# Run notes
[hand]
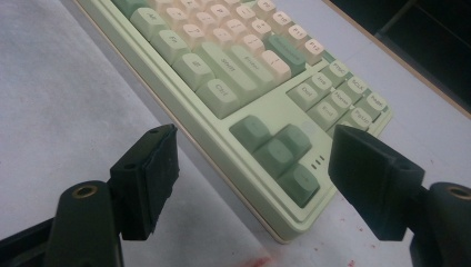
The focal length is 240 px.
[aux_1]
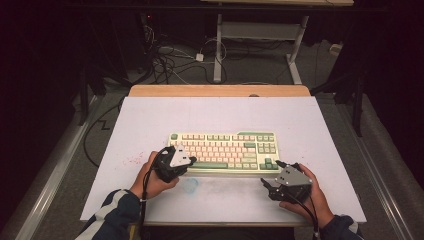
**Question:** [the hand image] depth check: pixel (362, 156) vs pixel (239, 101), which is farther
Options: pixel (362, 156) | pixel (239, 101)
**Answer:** pixel (239, 101)

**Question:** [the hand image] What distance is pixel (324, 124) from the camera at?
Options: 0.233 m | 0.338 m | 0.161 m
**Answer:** 0.161 m

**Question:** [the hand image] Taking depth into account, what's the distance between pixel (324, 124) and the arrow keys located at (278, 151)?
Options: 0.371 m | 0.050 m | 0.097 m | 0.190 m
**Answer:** 0.050 m

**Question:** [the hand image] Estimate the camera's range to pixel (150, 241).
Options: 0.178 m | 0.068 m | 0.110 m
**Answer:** 0.110 m

